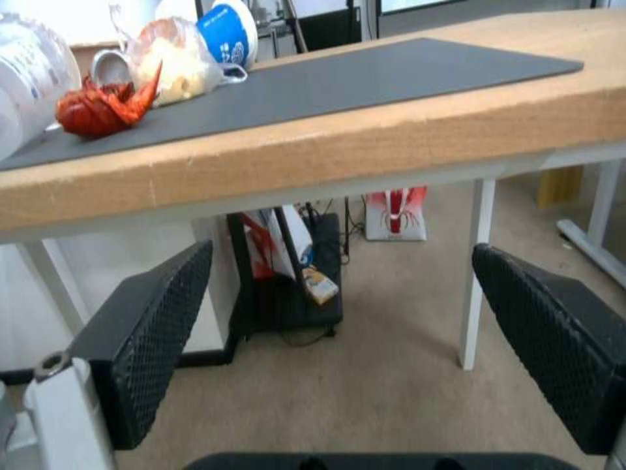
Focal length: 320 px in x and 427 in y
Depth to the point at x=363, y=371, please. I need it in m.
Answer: Approx. 1.007 m.
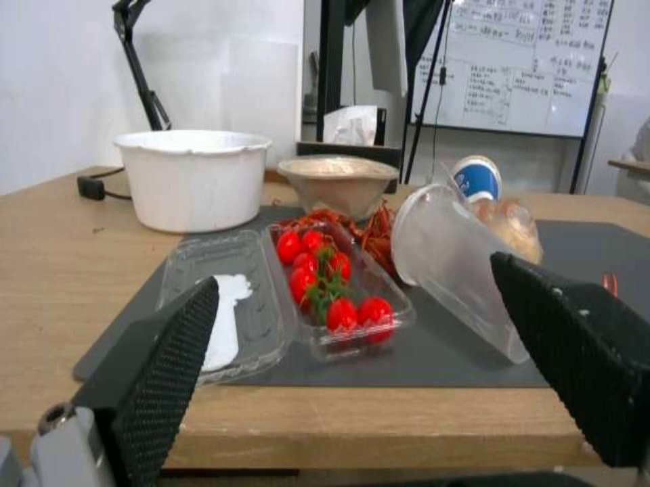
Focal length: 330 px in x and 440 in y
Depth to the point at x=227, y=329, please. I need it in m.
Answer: Approx. 0.258 m.
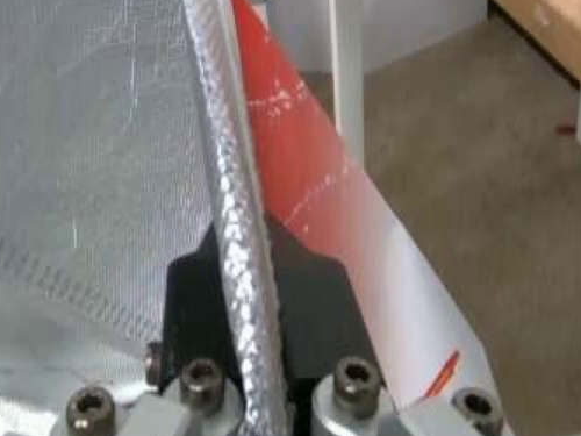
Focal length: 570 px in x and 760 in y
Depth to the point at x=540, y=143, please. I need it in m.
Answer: Approx. 1.319 m.
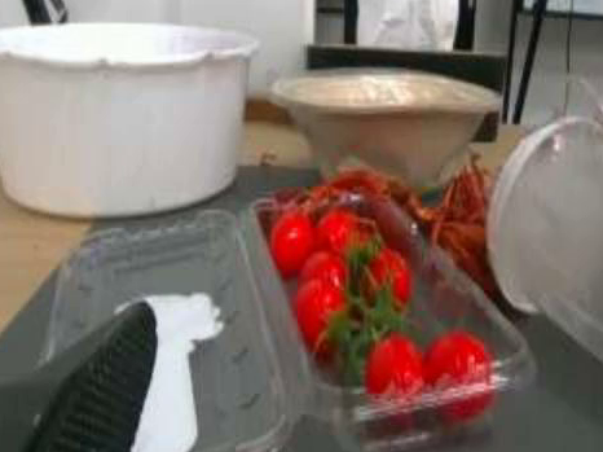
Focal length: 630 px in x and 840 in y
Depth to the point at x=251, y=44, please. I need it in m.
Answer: Approx. 0.543 m.
